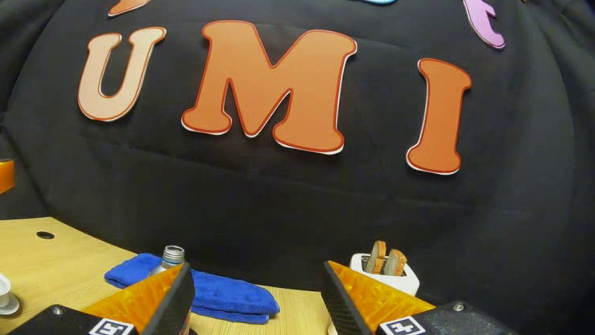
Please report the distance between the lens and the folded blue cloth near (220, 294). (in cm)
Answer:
40.9 centimetres
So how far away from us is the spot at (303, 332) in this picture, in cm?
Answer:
37.3 centimetres
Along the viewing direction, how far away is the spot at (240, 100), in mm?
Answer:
470 millimetres
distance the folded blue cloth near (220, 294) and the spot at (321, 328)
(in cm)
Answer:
20.5 centimetres
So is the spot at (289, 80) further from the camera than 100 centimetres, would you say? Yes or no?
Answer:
no
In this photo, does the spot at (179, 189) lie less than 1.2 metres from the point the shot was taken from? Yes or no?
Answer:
yes
